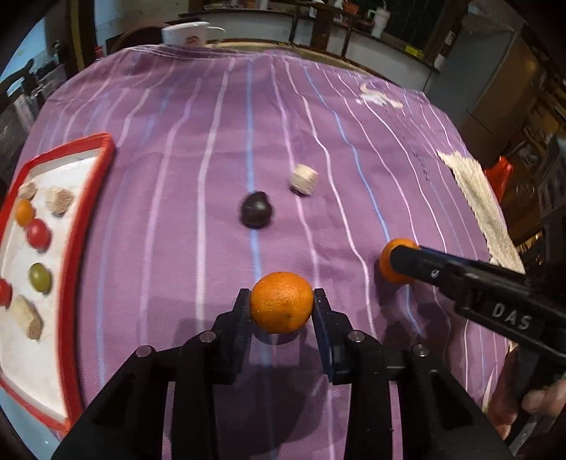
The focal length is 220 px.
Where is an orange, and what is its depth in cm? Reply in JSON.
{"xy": [282, 297], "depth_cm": 10.3}
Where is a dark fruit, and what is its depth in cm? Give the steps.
Position in the image: (256, 211)
Endpoints: (256, 191), (256, 229)
Apparent span = 229 - 191 = 38 px
Real span ~ 2.9 cm
Depth = focal length * real span / apparent span = 220 * 2.9 / 38 = 16.8 cm
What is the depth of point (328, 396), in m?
0.122
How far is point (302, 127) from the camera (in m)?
0.245
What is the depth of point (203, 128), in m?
0.213
